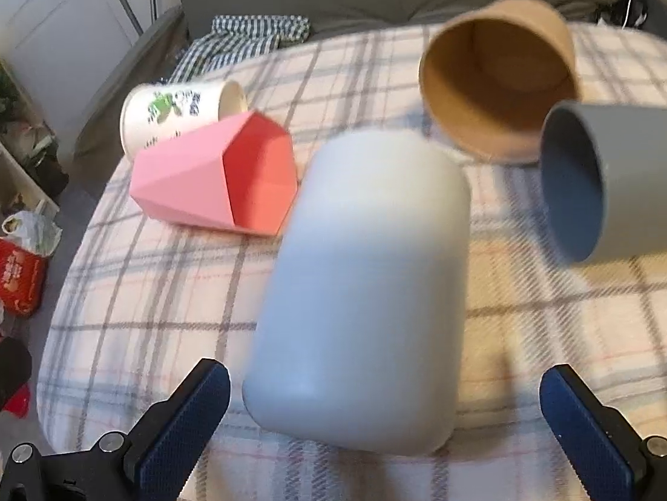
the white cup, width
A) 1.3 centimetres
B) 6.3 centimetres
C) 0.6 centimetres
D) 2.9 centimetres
B
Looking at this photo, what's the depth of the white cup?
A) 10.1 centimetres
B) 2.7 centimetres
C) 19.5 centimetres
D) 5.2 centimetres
A
